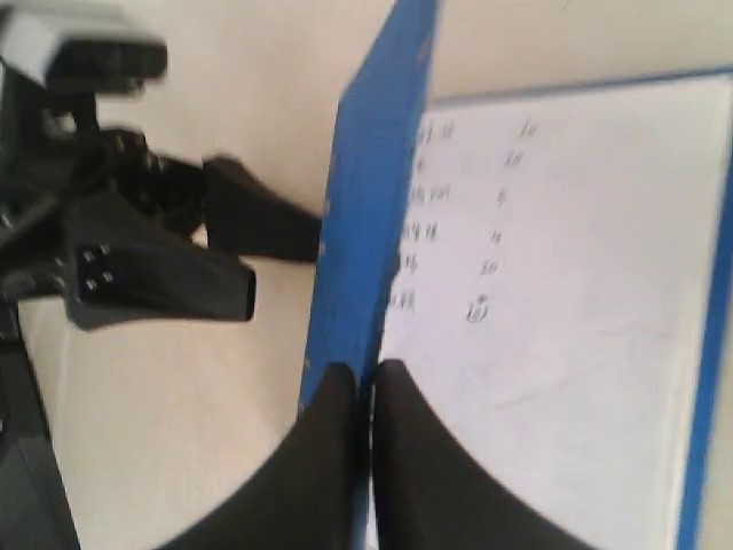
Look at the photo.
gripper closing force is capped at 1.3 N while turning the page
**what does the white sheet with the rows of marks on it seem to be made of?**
looks like paper

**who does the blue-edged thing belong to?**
i can't tell who owns it from this photo.

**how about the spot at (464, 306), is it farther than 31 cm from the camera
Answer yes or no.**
No

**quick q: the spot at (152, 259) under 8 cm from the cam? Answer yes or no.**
No

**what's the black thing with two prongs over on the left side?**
it looks like a robot gripper.

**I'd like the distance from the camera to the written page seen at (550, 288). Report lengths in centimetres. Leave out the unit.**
20.2

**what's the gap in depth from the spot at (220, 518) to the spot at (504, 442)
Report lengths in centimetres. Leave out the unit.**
14.3

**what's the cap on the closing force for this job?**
the closing force is capped at 1.3 N.

